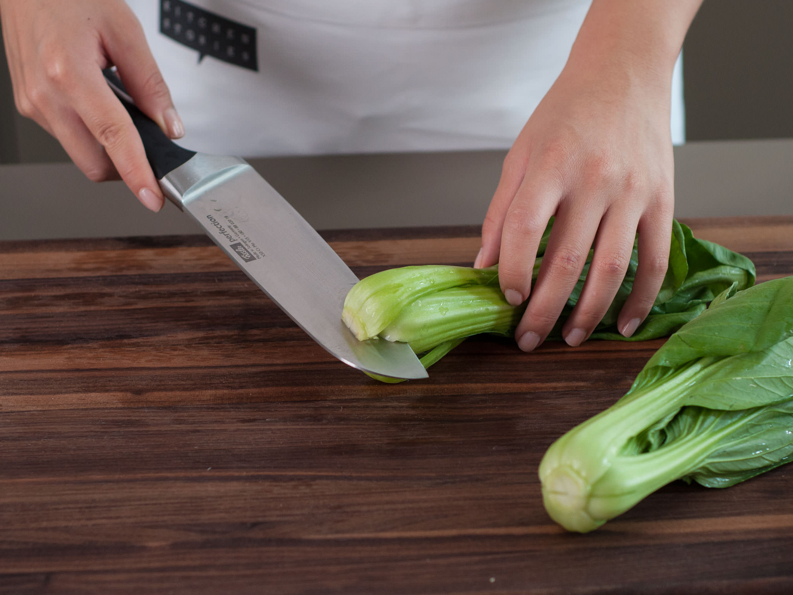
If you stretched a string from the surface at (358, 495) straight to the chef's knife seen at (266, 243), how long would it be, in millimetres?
The surface at (358, 495) and the chef's knife seen at (266, 243) are 168 millimetres apart.

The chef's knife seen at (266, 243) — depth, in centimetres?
Along the camera's viewing axis, the chef's knife seen at (266, 243) is 57.2 centimetres out.

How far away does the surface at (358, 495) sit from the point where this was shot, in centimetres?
The camera is separated from the surface at (358, 495) by 46.4 centimetres.

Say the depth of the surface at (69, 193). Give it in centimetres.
The estimated depth of the surface at (69, 193) from the camera is 77.3 centimetres.

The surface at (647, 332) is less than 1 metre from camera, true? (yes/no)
Yes.

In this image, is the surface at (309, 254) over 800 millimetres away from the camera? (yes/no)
No.

